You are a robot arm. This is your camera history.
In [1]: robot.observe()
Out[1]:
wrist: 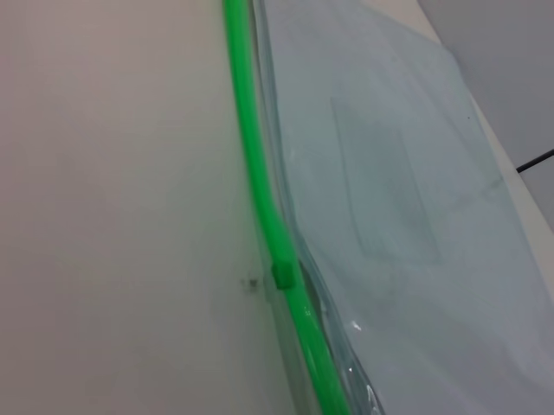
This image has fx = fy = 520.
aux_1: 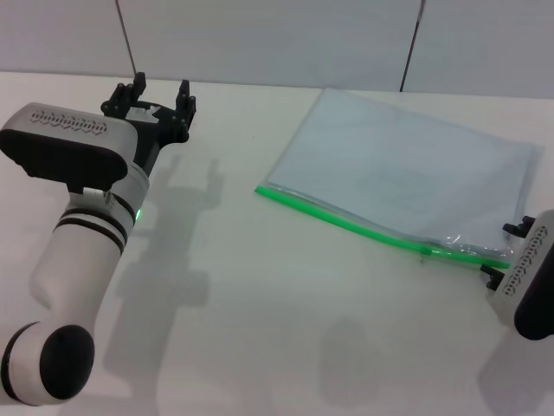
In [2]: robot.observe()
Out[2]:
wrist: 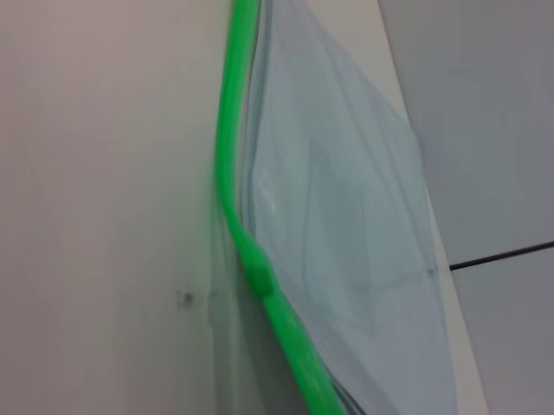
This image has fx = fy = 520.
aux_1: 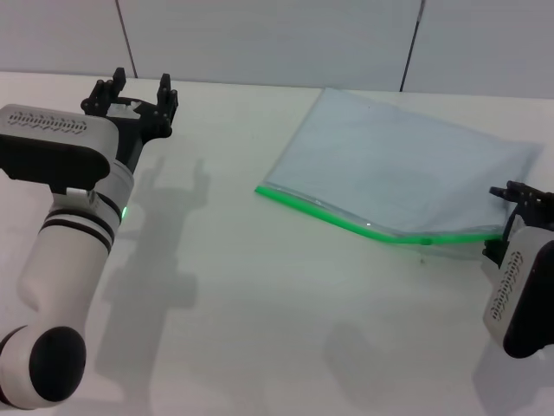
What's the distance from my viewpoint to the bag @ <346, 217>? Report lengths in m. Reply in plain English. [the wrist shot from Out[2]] From the lens, the bag @ <346, 217> is about 0.325 meters away.
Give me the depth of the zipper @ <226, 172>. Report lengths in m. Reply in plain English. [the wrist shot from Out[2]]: From where the picture was taken, the zipper @ <226, 172> is about 0.244 meters away.
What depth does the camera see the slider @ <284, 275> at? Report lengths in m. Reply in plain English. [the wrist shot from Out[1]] The camera's distance to the slider @ <284, 275> comes out to 0.237 meters.
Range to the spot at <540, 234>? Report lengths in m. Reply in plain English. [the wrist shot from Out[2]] Looking through the camera, the spot at <540, 234> is about 0.406 meters away.
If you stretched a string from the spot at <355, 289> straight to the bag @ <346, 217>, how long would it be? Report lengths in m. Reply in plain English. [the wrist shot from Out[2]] Measured in 3D, the distance from the spot at <355, 289> to the bag @ <346, 217> is 0.046 meters.
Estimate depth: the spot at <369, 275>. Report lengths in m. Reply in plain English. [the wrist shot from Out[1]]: The spot at <369, 275> has a depth from the camera of 0.275 meters.
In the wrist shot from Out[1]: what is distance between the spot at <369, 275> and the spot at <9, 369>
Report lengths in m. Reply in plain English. Between the spot at <369, 275> and the spot at <9, 369>, the distance is 0.172 meters.
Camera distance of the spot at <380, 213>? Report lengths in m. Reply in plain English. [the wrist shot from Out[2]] The distance between the lens and the spot at <380, 213> is 0.367 meters.
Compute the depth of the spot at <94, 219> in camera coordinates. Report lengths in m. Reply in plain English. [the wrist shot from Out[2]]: In camera coordinates, the spot at <94, 219> has a depth of 0.182 meters.
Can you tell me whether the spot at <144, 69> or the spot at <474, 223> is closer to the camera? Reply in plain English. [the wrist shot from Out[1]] Looking at the spot at <144, 69> and the spot at <474, 223>, what sits nearer the lens is the spot at <144, 69>.
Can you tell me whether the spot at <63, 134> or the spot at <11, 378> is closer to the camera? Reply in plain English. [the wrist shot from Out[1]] Of the spot at <63, 134> and the spot at <11, 378>, nearest the camera position is the spot at <11, 378>.
